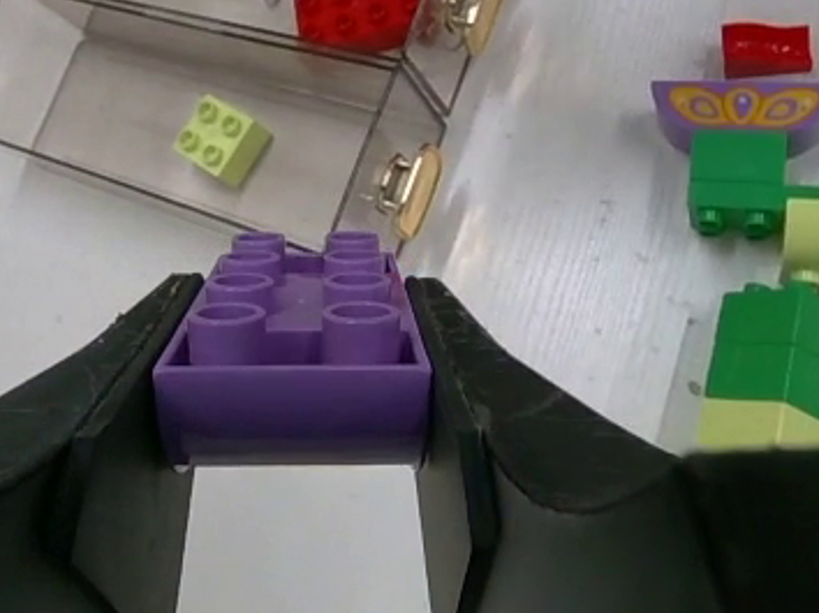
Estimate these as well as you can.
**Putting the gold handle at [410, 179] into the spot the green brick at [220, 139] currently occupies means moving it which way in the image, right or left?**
left

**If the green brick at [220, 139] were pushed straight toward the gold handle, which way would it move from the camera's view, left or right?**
right

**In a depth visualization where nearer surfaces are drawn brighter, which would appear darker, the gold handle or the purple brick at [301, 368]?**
the gold handle

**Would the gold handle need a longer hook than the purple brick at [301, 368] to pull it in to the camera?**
yes

